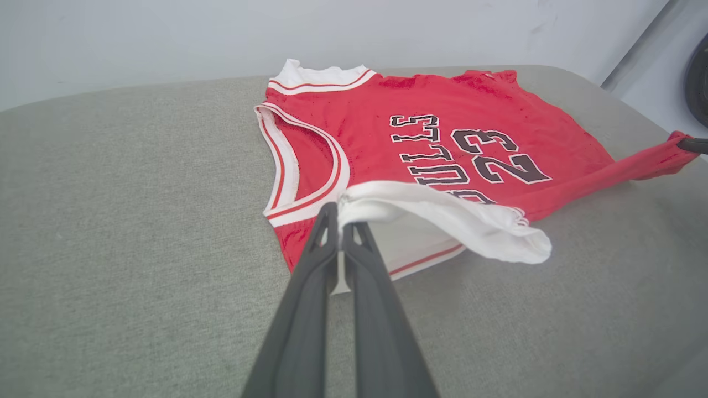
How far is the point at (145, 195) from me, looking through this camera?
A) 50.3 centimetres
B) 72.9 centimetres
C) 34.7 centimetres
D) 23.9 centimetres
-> D
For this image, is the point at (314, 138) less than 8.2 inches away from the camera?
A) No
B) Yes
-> A
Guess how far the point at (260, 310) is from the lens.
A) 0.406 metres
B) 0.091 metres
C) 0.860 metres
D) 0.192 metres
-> D
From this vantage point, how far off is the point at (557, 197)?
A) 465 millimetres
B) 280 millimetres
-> B
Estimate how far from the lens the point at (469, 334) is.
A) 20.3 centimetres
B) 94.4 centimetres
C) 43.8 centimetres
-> A
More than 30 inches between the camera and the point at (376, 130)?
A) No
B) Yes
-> A
